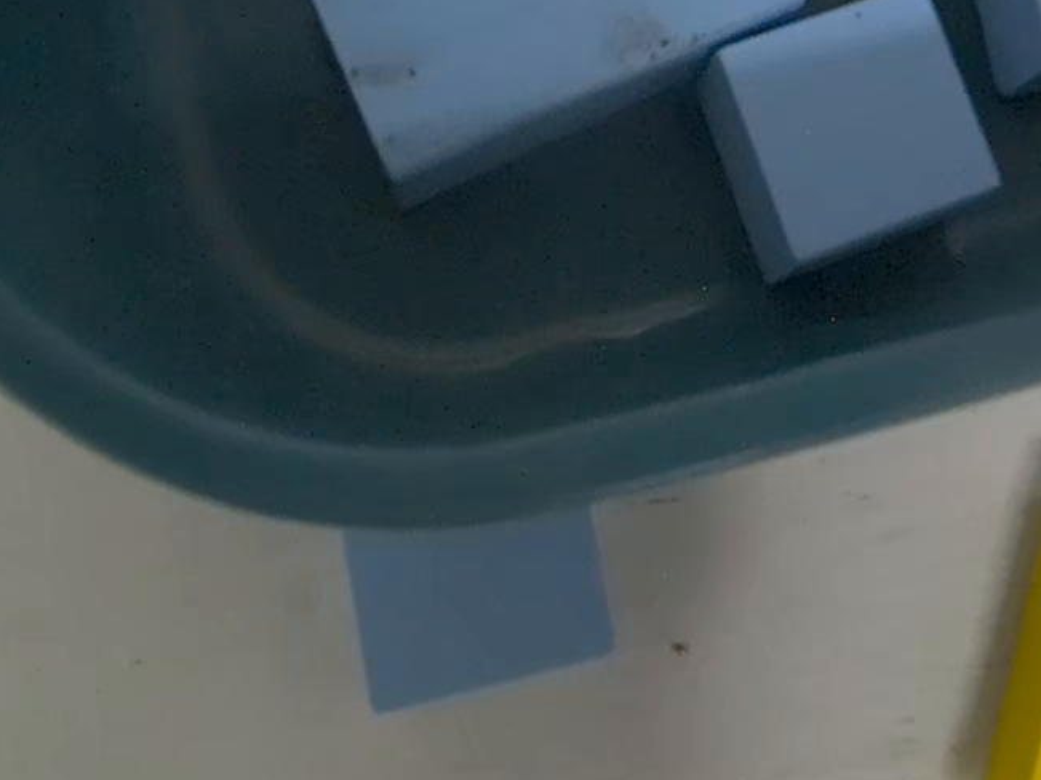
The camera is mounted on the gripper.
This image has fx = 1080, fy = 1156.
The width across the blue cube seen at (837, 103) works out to 0.033 m.
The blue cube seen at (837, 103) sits 0.140 m from the camera.
